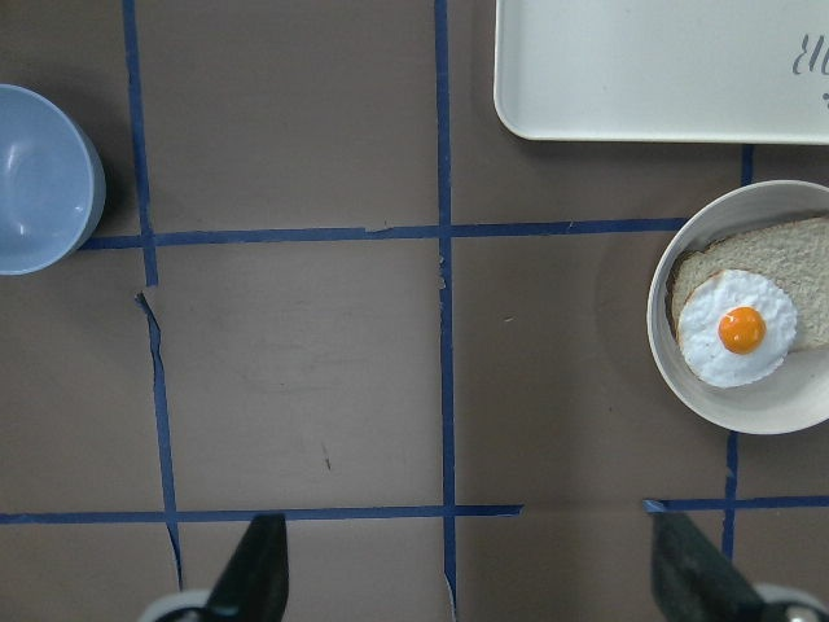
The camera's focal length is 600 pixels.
Operator: Let's figure out how wide the fried egg @ <738, 318> is. A rough figure will do.
Robot: 88 millimetres
